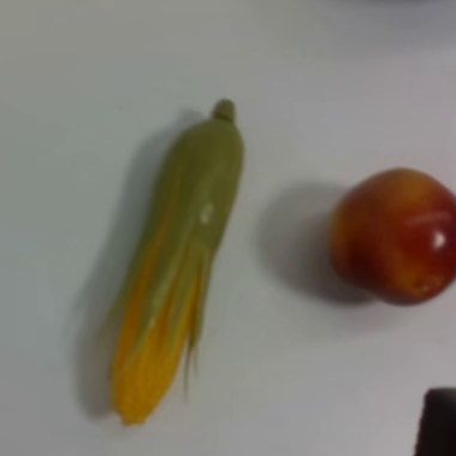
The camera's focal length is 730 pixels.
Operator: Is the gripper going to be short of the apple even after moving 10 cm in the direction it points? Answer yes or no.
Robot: yes
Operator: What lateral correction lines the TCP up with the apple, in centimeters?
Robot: 14.5 cm to the right
